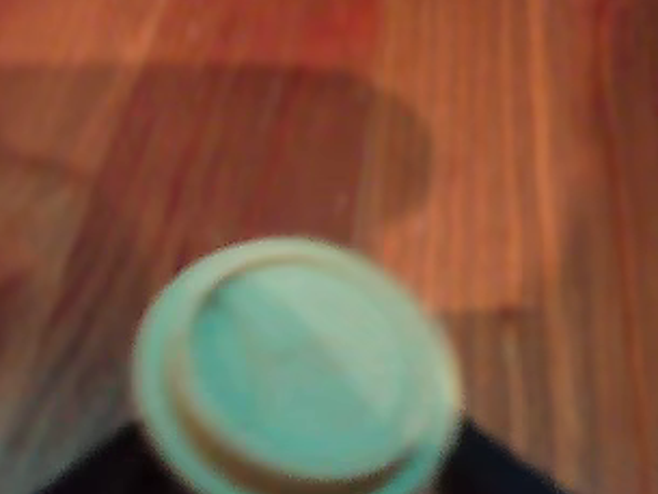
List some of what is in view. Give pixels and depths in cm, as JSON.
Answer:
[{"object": "capsule", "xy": [294, 382], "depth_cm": 10.3}]

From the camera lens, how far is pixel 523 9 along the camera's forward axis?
0.740 feet

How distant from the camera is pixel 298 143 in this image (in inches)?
7.30

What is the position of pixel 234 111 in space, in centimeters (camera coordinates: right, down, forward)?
(-1.8, -2.6, 18.6)

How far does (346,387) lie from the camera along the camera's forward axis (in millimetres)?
105

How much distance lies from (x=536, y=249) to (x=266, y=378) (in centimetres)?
9.4

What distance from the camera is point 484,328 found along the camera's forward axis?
17.1 centimetres

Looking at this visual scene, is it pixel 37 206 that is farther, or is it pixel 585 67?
pixel 585 67

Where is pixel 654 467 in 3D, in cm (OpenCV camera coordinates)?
(5.2, 3.5, 16.4)

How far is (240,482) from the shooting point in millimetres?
100

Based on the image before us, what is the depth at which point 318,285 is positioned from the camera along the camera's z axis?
11.1 centimetres

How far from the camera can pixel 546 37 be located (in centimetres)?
22.2

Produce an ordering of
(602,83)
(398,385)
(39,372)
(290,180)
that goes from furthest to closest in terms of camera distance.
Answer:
(602,83) → (290,180) → (39,372) → (398,385)

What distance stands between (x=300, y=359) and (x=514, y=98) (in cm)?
11.8

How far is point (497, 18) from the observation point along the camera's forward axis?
0.22 metres

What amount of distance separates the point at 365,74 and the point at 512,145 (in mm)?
33

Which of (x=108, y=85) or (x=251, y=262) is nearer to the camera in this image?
(x=251, y=262)

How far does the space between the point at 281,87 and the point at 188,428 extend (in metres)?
0.11
